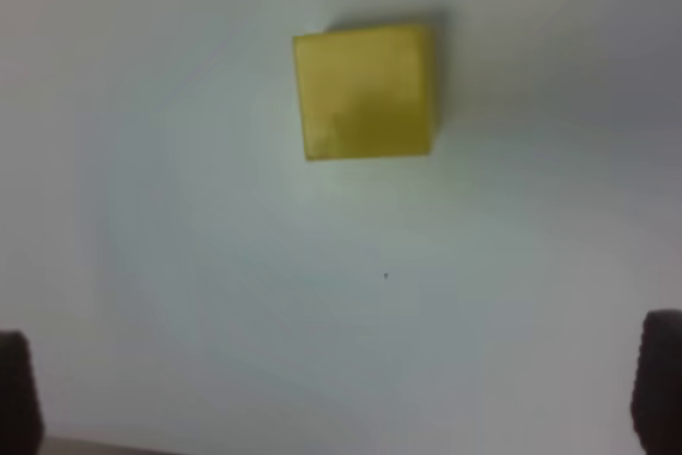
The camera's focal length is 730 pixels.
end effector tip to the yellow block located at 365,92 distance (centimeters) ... 13.2
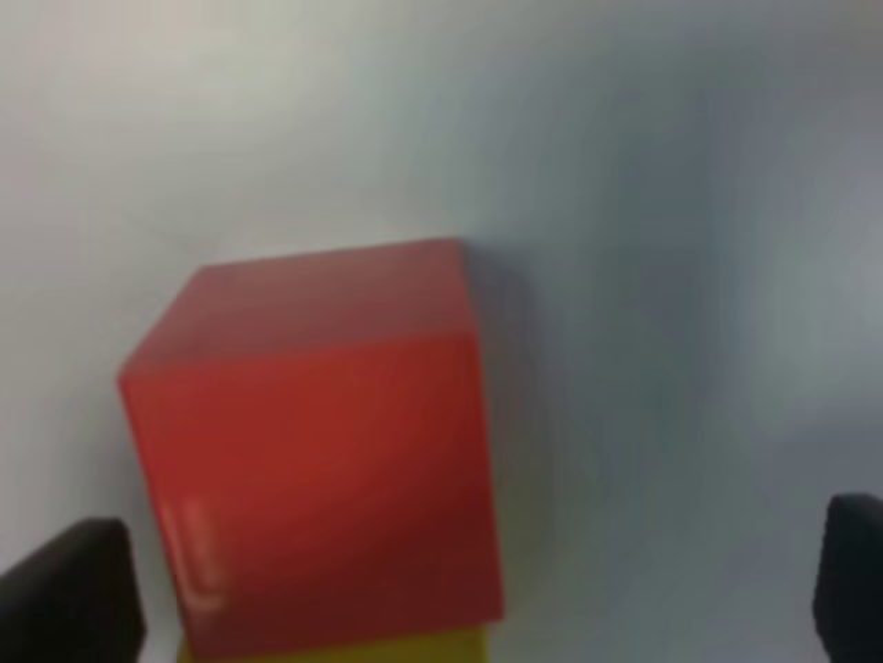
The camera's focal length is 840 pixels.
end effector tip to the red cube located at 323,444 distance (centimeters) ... 2.8
